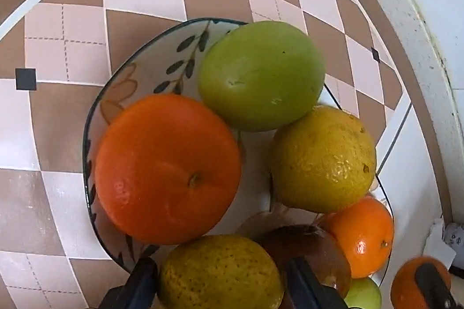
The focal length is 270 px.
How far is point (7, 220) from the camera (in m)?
0.115
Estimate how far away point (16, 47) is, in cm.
10.1
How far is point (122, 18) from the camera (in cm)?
12.3
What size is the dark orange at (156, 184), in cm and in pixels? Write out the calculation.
True size ≈ 5.8 cm
Edge pixels: (126, 233), (206, 107)
Size in the image = √((206 − 126)² + (233 − 107)²) = 149 px
